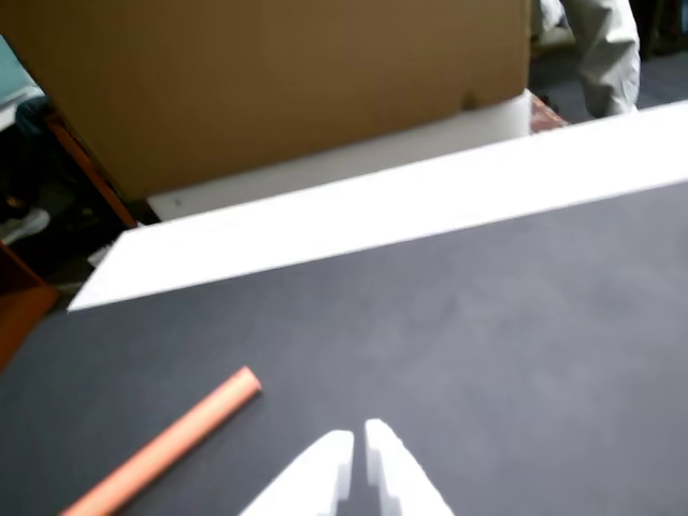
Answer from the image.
the spot at pixel column 327, row 361 depth from viewpoint: 15.1cm.
closer one (the spot at pixel column 309, row 214, the spot at pixel column 674, row 329): The spot at pixel column 674, row 329.
3D dist the spot at pixel column 686, row 253 to the spot at pixel column 327, row 361: 14.7cm.
far object the spot at pixel column 446, row 134 vs the spot at pixel column 151, row 441: The spot at pixel column 446, row 134.
the spot at pixel column 442, row 102 observed depth: 33.4cm.
viewer distance to the spot at pixel column 686, row 253: 14.4cm.
